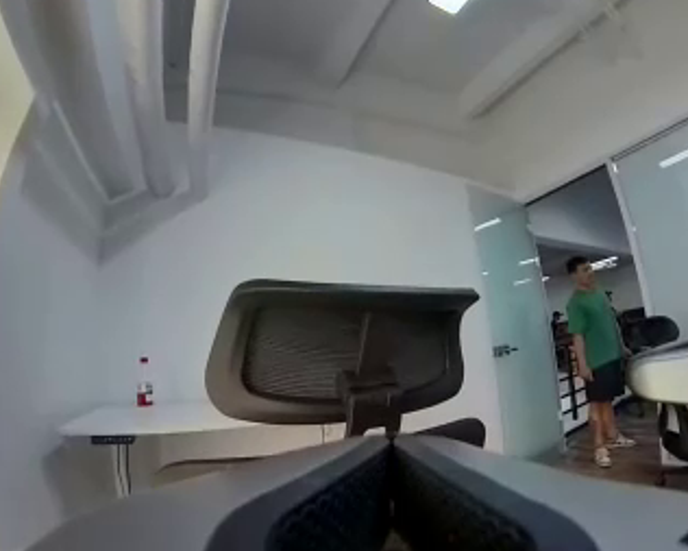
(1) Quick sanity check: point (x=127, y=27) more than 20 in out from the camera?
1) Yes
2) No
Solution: 1)
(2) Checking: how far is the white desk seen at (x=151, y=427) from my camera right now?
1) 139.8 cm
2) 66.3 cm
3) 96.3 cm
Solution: 3)
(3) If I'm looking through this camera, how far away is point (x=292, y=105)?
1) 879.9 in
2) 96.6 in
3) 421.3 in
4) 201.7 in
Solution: 2)
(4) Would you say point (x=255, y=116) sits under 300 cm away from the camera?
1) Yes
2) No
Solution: 1)
